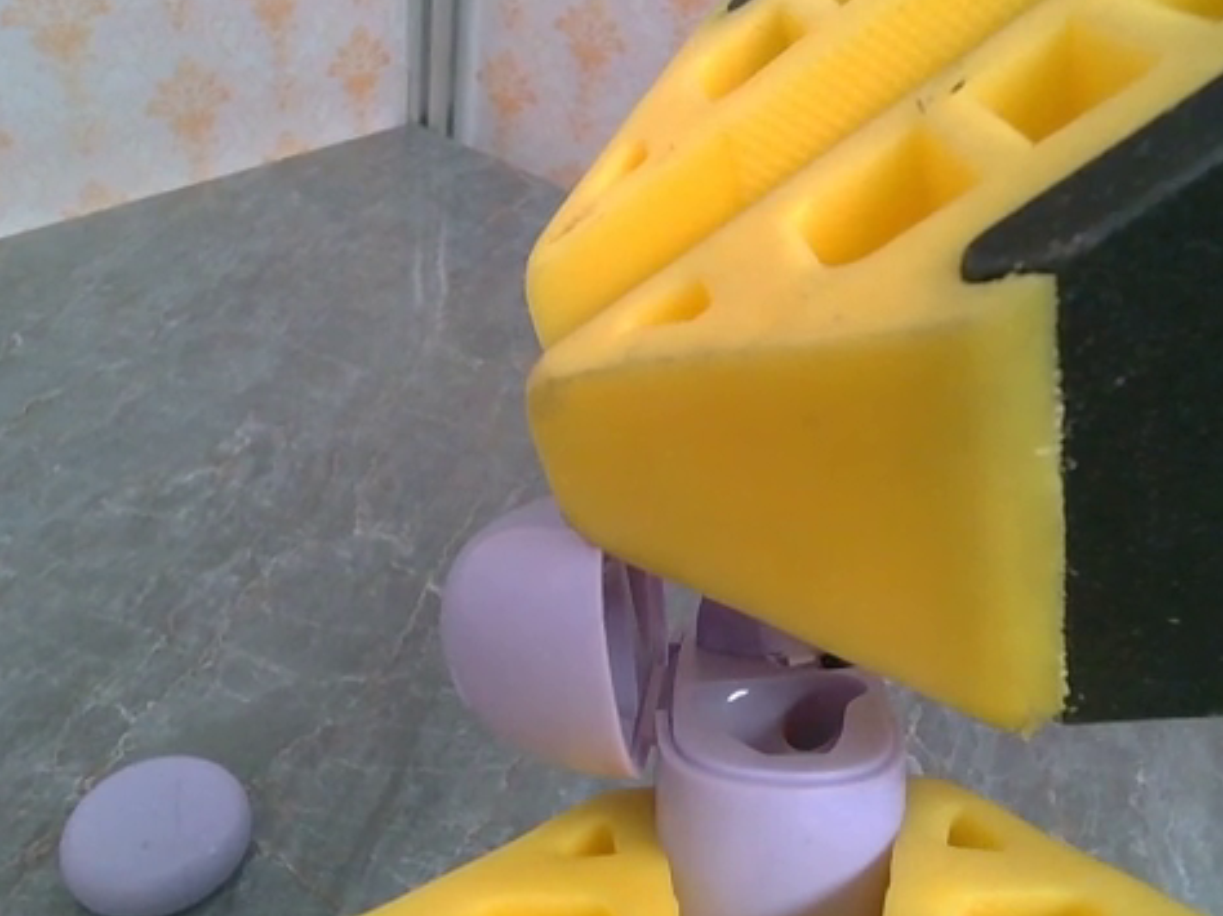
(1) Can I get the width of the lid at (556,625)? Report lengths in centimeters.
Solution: Around 1.9 cm across.
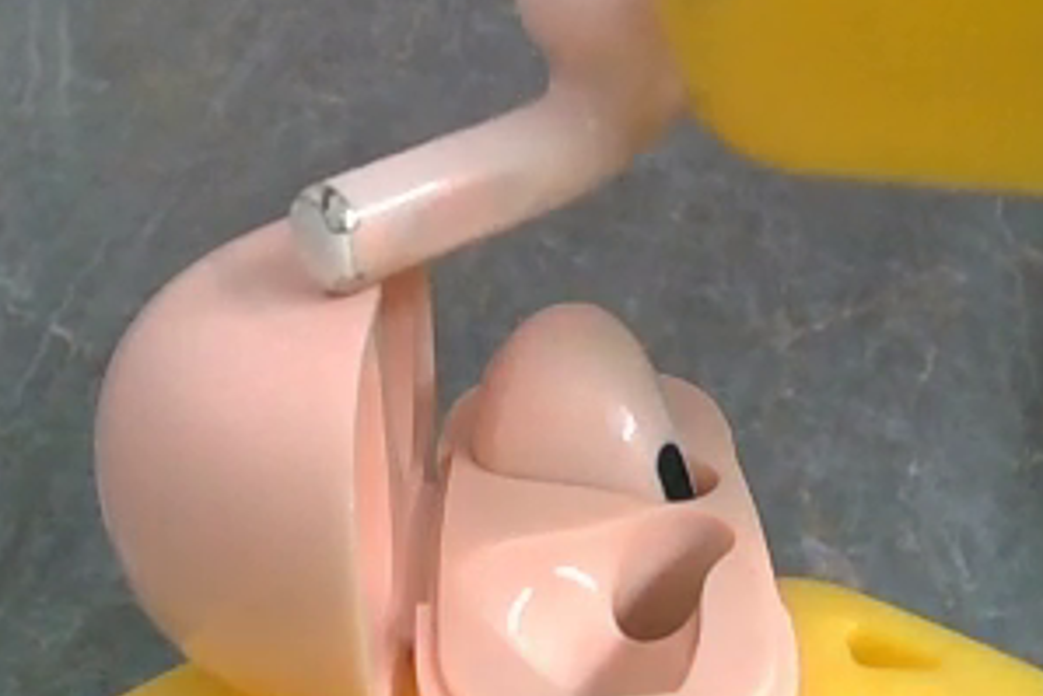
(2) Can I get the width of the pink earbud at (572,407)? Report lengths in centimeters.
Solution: Around 1.2 cm across.
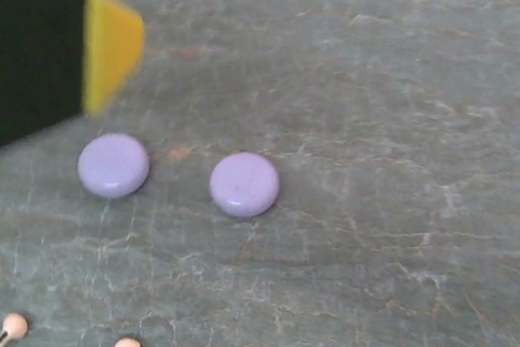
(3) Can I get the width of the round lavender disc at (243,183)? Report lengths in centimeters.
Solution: Around 4.8 cm across.
